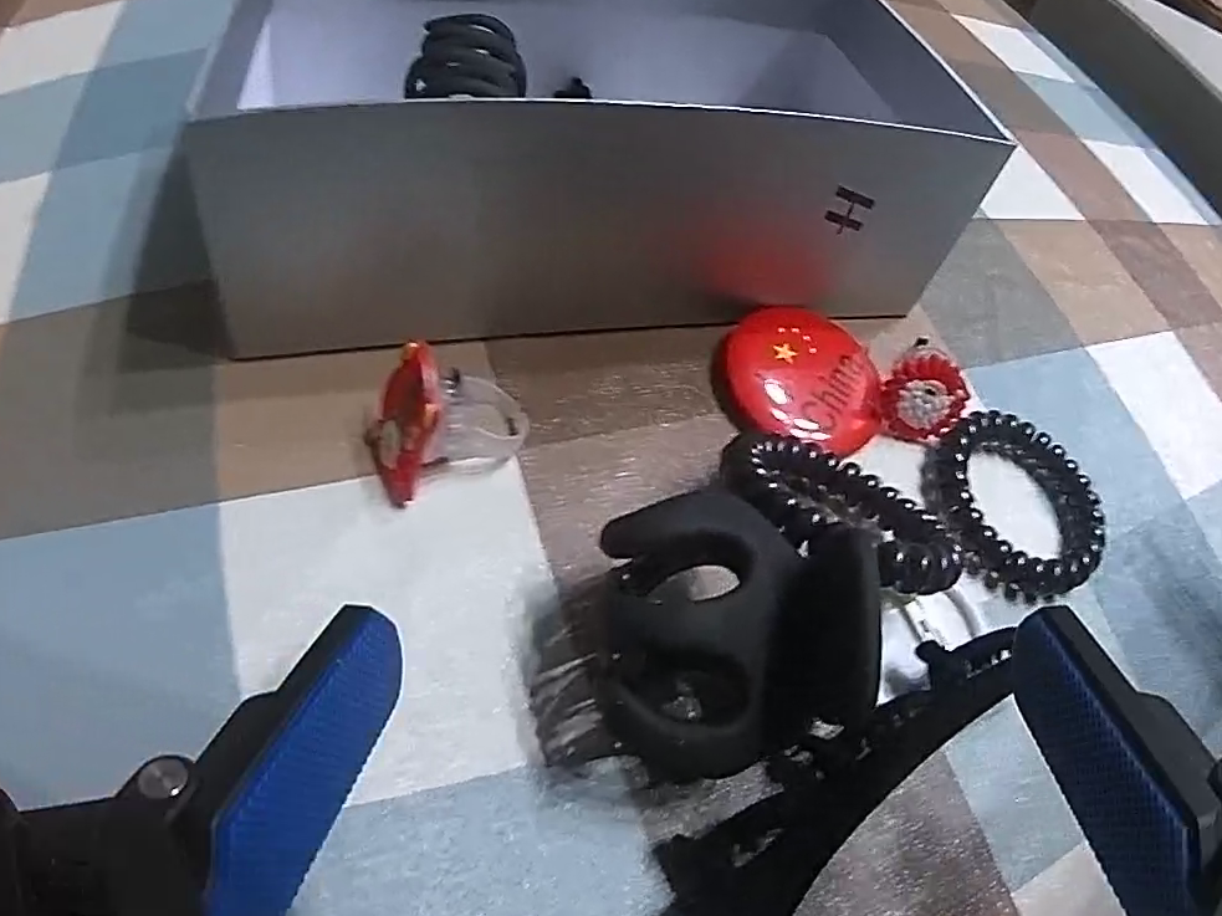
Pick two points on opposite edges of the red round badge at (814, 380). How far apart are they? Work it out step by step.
Physical size ~ 4.3 cm
Edges: (712, 355), (880, 397)
Size in pixels = sqrt((880 - 712)**2 + (397 - 355)**2) = 173 px
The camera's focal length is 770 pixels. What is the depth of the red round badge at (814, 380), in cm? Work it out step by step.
Depth = focal length * physical size / size in pixels = 770 * 4.3 / 173 = 19.1 cm
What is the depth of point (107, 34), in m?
0.205
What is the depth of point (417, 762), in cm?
11.5
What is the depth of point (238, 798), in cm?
6.1
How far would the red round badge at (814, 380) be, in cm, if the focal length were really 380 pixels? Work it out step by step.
Depth = focal length * physical size / size in pixels = 380 * 4.3 / 173 = 9.4 cm
